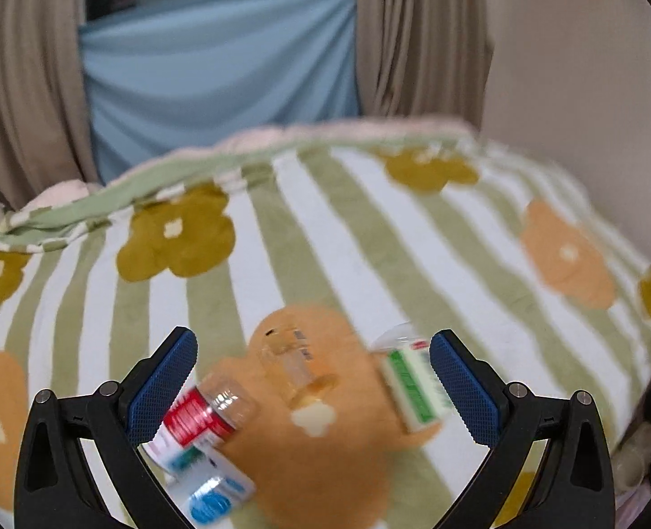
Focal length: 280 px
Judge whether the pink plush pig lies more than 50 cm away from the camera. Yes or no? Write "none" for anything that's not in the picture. none
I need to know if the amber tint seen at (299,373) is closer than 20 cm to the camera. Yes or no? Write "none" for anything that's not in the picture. No
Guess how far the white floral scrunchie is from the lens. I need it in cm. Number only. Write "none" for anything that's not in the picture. none
